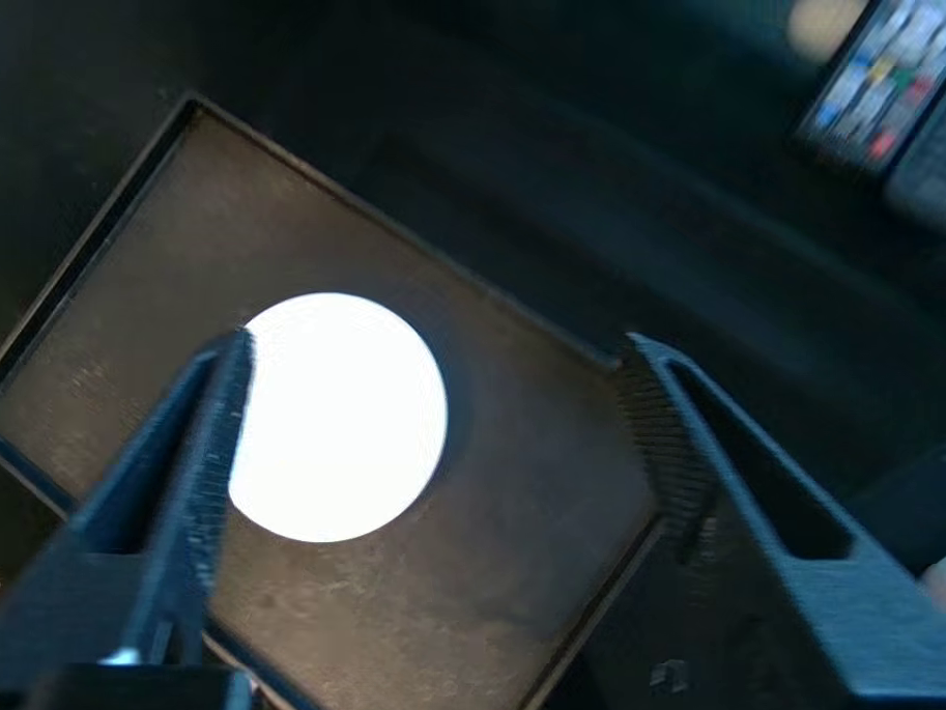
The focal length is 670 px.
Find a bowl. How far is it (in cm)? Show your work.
Location: (338, 415)
Edges: (330, 542), (353, 296)
Size in pixels = √((353 − 330)² + (542 − 296)²) = 247 px
Actual size ≈ 12.8 cm
Distance = focal length × actual size / size in pixels = 670 × 12.8 / 247 = 34.7 cm
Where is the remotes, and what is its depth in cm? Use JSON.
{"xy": [923, 92], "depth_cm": 34.4}
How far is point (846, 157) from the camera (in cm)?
35.0
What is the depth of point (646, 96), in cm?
38.5
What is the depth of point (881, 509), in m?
0.33
